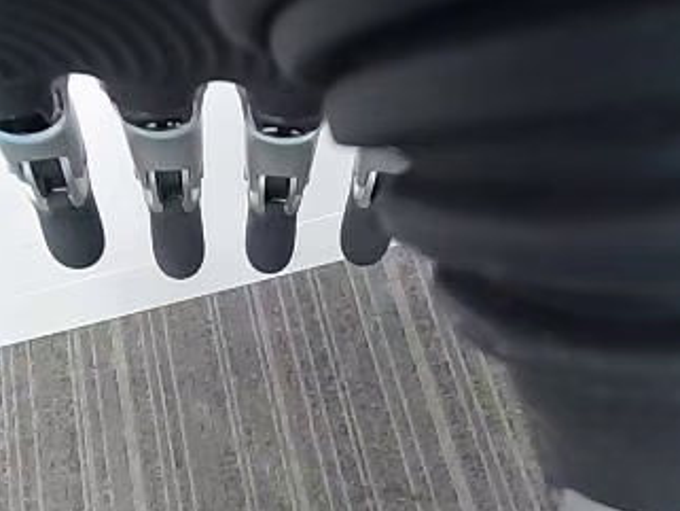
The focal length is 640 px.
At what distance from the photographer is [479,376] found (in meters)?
0.62

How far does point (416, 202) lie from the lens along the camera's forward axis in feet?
0.23

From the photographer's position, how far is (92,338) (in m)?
0.66

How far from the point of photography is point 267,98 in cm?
12.9

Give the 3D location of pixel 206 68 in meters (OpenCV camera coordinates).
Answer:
(-0.018, -0.025, 0.089)

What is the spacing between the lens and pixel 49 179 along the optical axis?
0.458 ft

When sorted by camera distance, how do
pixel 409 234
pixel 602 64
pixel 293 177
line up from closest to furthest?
pixel 602 64 < pixel 409 234 < pixel 293 177

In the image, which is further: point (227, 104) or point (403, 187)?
point (227, 104)

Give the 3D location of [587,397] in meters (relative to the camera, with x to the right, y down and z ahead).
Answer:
(0.027, 0.016, 0.070)

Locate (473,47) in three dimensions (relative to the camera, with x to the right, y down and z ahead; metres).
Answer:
(0.012, -0.018, 0.058)

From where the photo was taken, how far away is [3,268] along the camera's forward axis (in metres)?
0.64

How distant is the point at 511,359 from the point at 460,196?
0.02 meters

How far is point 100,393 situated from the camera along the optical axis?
628 millimetres

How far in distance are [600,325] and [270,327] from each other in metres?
0.60

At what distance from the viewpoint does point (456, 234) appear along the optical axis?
7.0cm

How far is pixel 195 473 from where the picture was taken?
0.58 m

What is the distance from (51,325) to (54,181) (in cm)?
60.3

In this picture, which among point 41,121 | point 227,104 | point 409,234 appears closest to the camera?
point 409,234

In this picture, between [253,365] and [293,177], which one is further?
[253,365]

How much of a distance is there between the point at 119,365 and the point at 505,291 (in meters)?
0.63

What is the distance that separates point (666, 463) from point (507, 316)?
0.076 feet

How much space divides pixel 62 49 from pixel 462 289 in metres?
0.06
